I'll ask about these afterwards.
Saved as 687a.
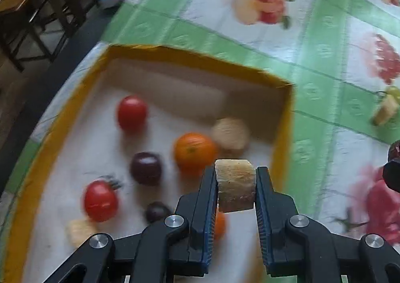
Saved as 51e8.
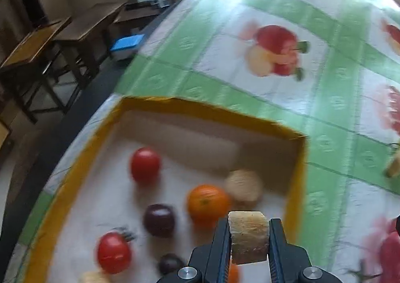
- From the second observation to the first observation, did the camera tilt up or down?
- Down.
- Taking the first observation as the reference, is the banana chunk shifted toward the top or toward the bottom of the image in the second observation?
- Toward the bottom.
